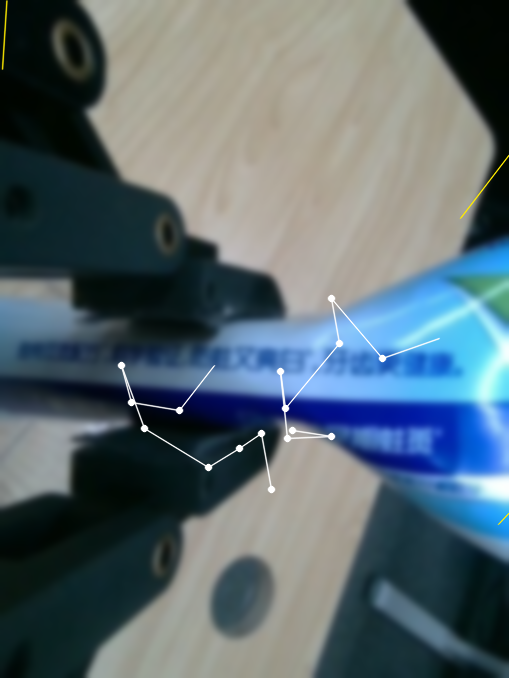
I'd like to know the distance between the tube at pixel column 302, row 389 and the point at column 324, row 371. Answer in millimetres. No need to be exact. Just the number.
5
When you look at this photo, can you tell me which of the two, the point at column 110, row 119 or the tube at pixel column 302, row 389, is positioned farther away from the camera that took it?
point at column 110, row 119
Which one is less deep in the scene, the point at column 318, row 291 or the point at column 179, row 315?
point at column 179, row 315
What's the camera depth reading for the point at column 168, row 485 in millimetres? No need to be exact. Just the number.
76
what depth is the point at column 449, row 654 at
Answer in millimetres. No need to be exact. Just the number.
1364
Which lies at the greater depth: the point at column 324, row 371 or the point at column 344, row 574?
point at column 344, row 574
